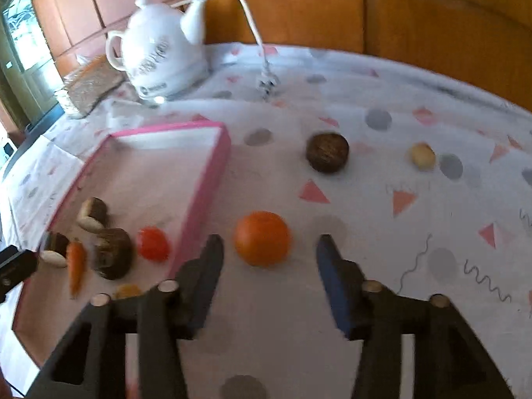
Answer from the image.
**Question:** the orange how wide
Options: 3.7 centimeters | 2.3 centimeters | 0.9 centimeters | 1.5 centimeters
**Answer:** 3.7 centimeters

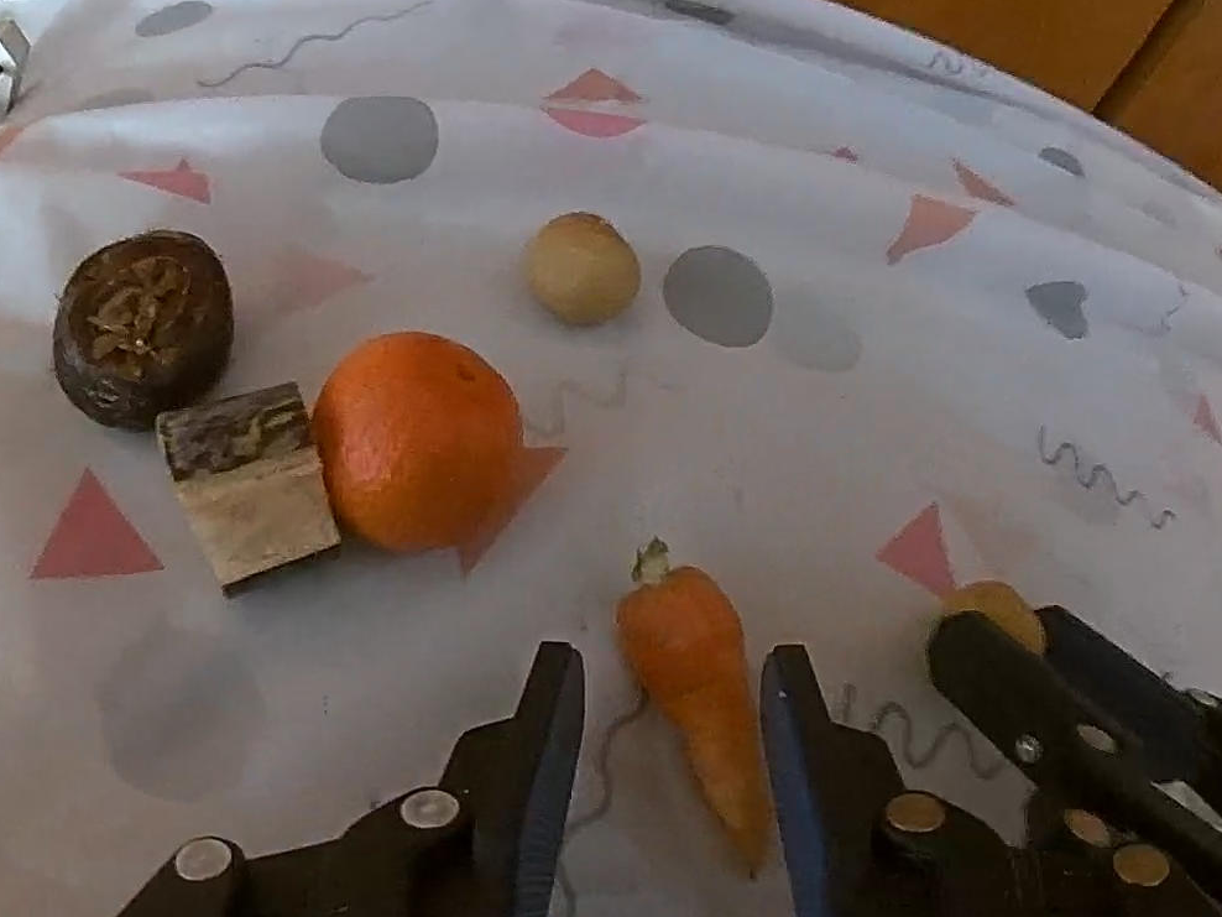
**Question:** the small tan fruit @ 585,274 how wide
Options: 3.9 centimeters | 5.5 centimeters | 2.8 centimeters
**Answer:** 2.8 centimeters

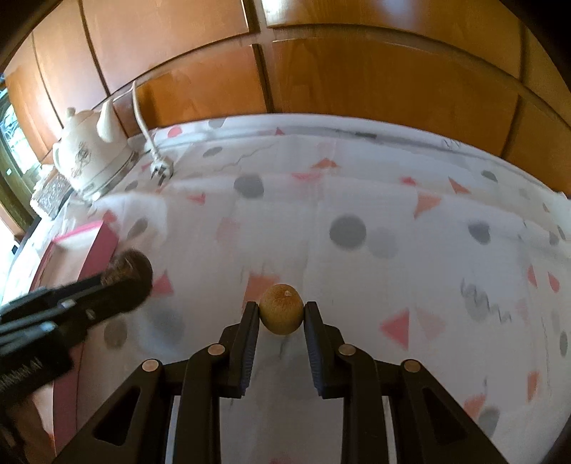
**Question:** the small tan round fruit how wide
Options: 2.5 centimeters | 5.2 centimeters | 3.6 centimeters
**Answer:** 2.5 centimeters

